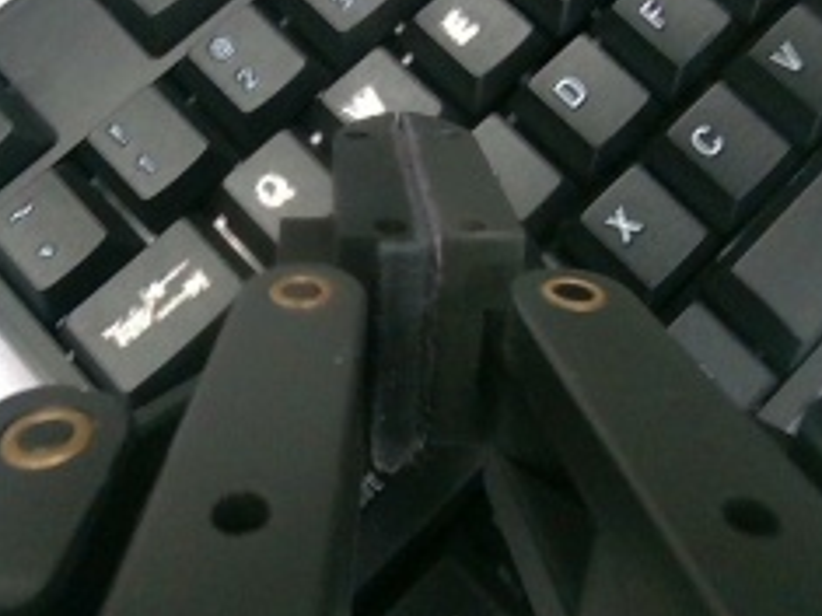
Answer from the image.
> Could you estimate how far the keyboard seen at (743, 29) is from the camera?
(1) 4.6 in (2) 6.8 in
(1)
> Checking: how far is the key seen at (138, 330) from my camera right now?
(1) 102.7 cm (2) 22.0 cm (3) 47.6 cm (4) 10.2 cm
(4)
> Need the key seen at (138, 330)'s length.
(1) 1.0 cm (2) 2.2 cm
(2)
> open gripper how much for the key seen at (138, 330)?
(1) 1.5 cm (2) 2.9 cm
(1)
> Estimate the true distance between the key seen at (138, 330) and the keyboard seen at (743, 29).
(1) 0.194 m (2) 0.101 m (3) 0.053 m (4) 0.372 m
(2)
